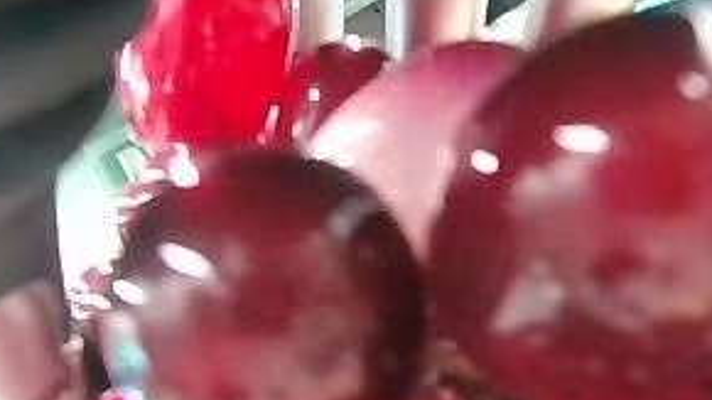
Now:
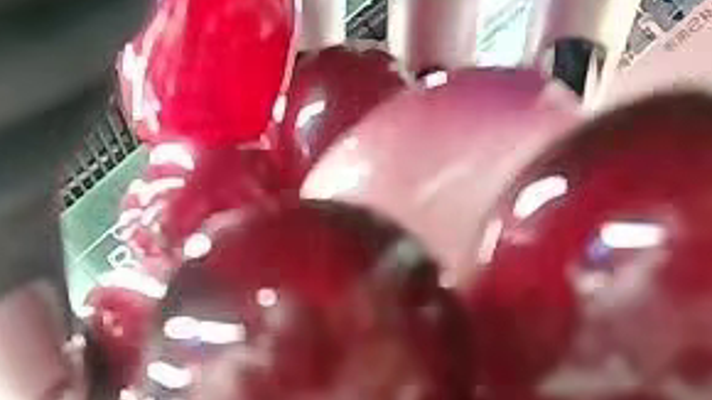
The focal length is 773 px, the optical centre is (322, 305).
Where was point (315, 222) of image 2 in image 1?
moved
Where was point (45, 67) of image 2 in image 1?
on the gripper
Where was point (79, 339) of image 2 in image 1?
on the gripper
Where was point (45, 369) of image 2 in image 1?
on the gripper
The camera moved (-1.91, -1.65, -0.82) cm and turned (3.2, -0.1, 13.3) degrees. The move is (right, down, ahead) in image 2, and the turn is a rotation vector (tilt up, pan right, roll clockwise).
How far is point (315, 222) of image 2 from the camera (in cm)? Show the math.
In image 1: it moved, so can't triangulate
Estimated depth ≈ 6.8 cm
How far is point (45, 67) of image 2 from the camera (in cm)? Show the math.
In image 1: it moves with the camera, so can't triangulate
Estimated depth ≈ 5.9 cm
